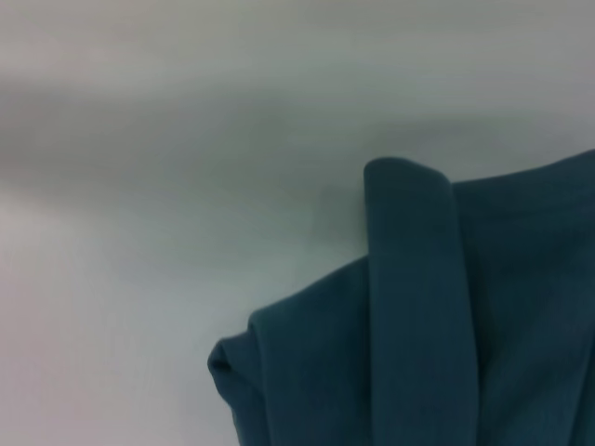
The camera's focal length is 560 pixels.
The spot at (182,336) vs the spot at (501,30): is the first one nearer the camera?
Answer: Yes
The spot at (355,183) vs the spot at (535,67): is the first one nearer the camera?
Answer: Yes
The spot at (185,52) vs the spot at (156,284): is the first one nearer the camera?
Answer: No
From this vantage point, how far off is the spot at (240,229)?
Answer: About 0.28 m from the camera.
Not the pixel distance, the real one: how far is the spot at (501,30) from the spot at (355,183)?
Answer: The distance is about 0.15 m.
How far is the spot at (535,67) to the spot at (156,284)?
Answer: The distance is about 0.25 m.
